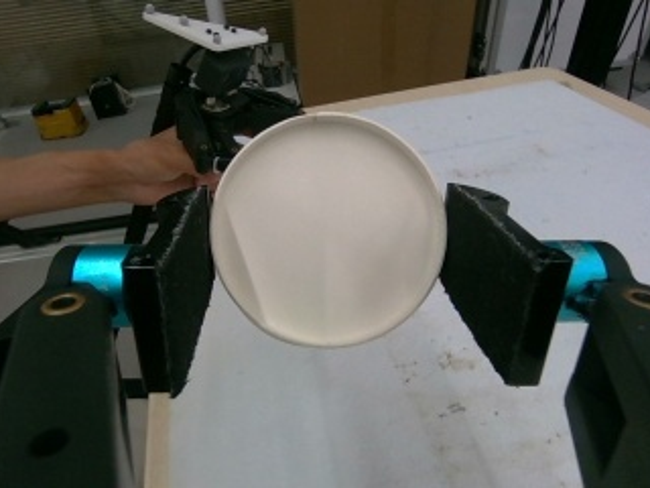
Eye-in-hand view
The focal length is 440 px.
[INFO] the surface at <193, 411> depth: 10.2 inches
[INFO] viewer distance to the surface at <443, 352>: 11.2 inches
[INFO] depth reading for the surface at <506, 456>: 9.2 inches
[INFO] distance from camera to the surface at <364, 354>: 11.2 inches
